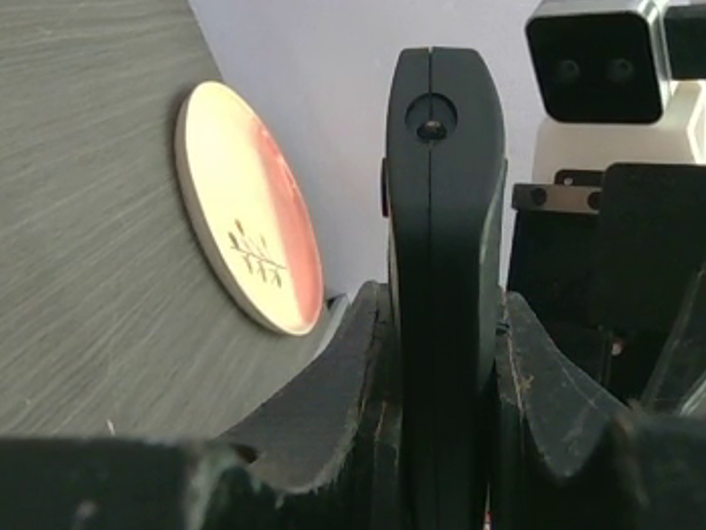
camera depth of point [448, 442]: 0.10 m.
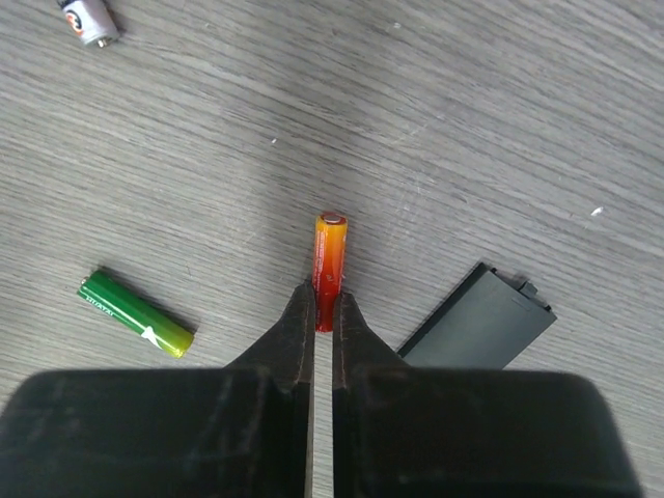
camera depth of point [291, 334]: 0.10 m.
